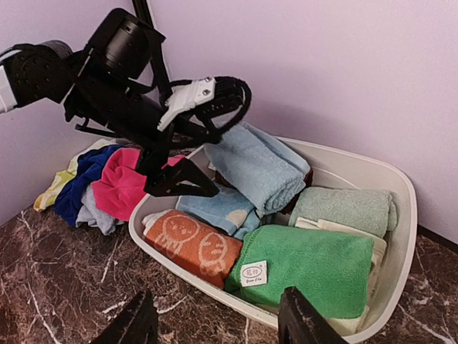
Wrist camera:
For a person standing where the camera is and facing the same way, which hand, left or right, is farther from the white tub at (337, 169)?
Answer: left
With pixel columns counted from the left edge, is the centre column minus the green towel at (326, 263)'s column negative or positive?
Answer: negative
